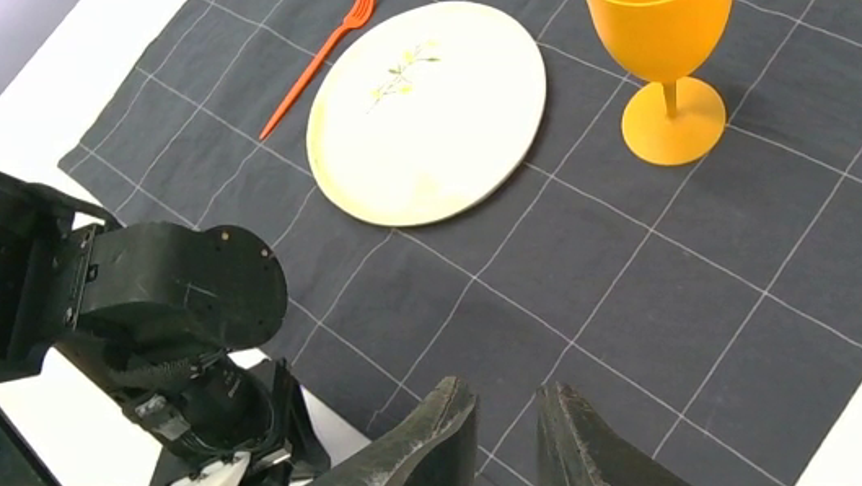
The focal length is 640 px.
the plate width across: 20.9 cm
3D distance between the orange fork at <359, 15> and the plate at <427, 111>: 14.3 cm
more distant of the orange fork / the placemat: The orange fork
